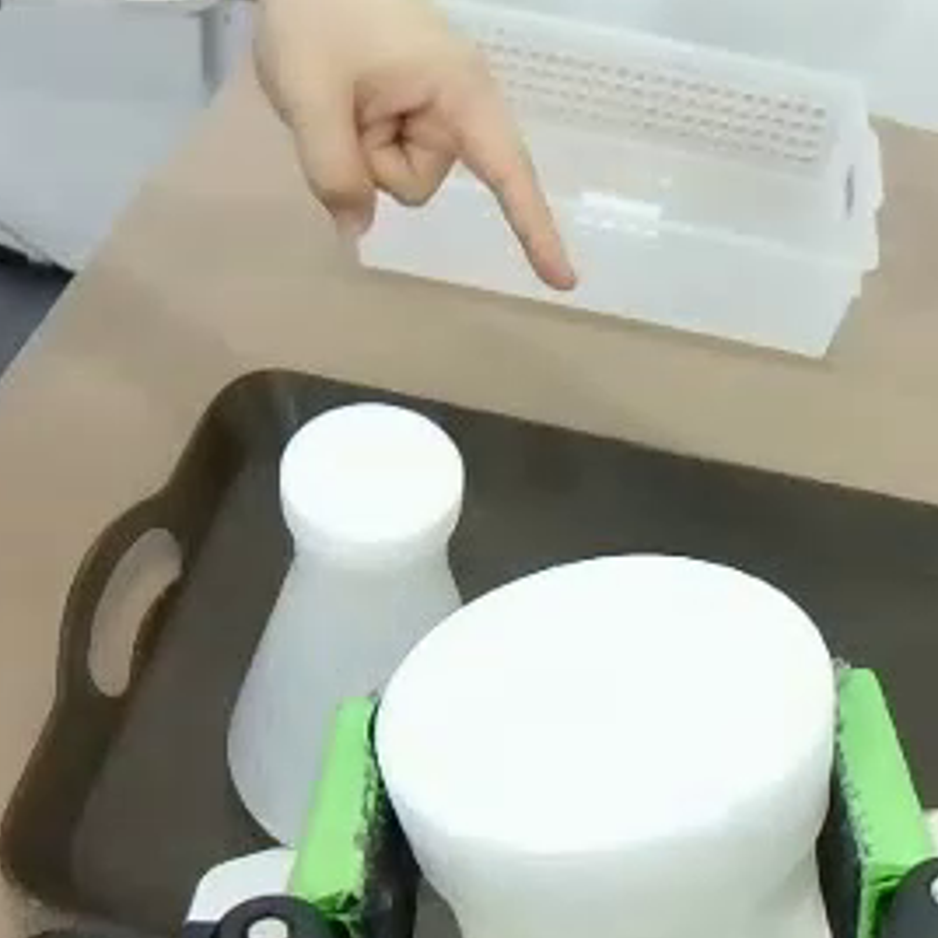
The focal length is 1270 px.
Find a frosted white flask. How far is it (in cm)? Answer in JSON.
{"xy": [603, 740], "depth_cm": 12.6}
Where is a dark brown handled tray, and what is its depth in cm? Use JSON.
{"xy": [915, 589], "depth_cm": 57.8}
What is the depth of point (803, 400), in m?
0.666
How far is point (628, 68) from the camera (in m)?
0.798
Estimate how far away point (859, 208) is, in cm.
68.1
